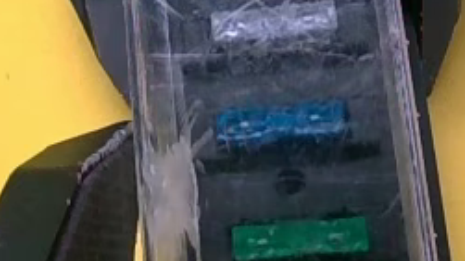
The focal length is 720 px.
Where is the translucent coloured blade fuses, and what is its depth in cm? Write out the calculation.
Pixel: (302, 239)
Opposite edges: (233, 244), (368, 233)
Size in the image = √((368 - 233)² + (244 - 233)²) = 135 px
Real size ≈ 2.0 cm
Distance = focal length · real size / size in the image = 720 · 2.0 / 135 = 10.7 cm
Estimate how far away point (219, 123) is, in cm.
11.0
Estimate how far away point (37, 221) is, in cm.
7.1
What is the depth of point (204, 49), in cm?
11.2
